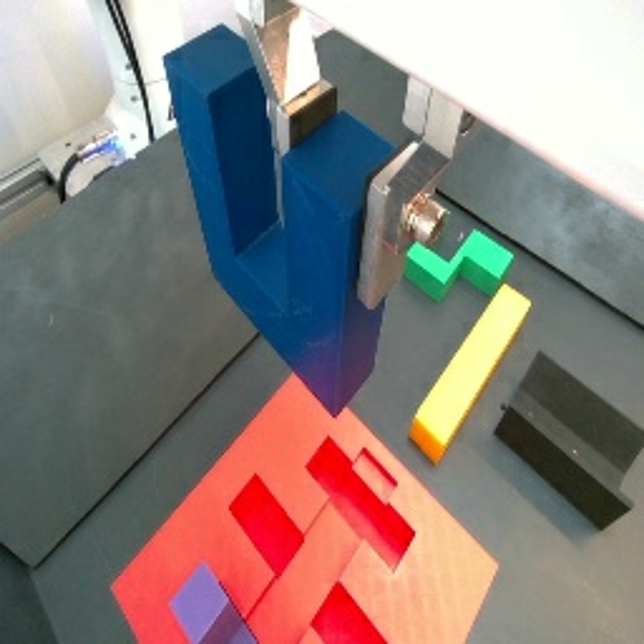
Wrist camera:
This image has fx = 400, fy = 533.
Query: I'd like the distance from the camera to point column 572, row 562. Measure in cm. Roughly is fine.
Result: Somewhere near 38 cm.
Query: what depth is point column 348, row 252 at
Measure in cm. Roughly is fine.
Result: The depth is 13 cm.
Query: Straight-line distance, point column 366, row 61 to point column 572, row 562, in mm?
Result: 548 mm
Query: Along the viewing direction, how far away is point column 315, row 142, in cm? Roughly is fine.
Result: Somewhere near 14 cm.
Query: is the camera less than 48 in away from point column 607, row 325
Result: yes
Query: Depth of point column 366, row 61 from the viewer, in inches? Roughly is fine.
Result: Roughly 23 in.
